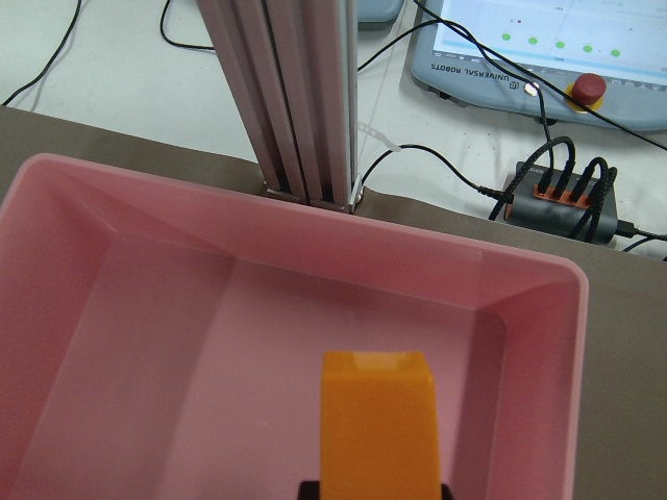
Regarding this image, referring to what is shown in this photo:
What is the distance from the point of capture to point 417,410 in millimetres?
128

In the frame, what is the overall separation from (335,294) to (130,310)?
14.9 cm

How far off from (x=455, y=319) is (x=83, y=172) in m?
0.259

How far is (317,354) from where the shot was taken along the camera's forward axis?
0.334 m

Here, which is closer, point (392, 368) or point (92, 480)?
point (392, 368)

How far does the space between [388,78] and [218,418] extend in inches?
15.68

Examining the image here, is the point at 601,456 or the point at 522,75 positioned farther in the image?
the point at 522,75

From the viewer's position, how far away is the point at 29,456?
31.9cm

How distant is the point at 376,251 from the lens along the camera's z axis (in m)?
0.290

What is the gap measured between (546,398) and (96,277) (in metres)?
0.312

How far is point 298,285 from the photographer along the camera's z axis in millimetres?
352

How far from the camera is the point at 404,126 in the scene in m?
0.519

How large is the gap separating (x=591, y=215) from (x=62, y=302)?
0.403 m

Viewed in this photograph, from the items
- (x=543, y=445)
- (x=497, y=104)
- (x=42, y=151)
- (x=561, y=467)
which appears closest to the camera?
(x=561, y=467)

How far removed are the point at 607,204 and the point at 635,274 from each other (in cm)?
12.6

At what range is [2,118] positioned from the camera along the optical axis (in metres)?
0.420

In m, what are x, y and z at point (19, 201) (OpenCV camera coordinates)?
(-0.183, -0.027, 0.279)

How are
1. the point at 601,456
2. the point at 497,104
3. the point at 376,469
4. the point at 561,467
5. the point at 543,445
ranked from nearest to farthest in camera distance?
the point at 376,469 → the point at 561,467 → the point at 543,445 → the point at 601,456 → the point at 497,104

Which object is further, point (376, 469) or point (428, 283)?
point (428, 283)

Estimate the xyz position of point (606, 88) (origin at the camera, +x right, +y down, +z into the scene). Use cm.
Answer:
(26.1, -15.5, 46.2)

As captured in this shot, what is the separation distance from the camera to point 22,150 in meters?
0.408

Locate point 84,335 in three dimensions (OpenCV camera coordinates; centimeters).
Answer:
(-17.9, 6.3, 34.5)

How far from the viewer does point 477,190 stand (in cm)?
46.5
